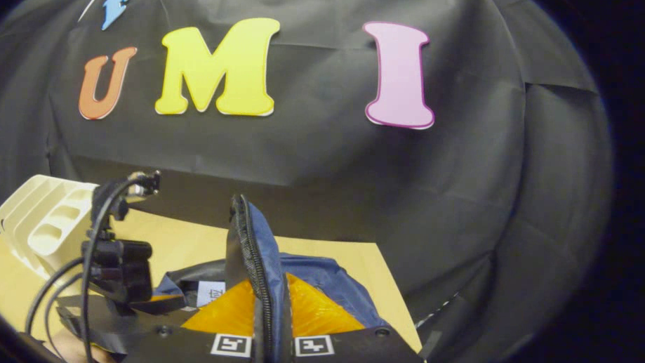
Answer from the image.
In camera coordinates, pixel x=397, y=107 has a depth of 19.4 inches.
In camera coordinates, pixel x=206, y=326 has a depth of 2.8 inches.
In camera coordinates, pixel x=302, y=25 has a depth of 18.2 inches.
In camera coordinates, pixel x=345, y=67 has a depth of 19.1 inches.
In camera coordinates, pixel x=462, y=208 has a depth of 22.0 inches.
In camera coordinates, pixel x=273, y=360 has a depth of 2.5 inches.
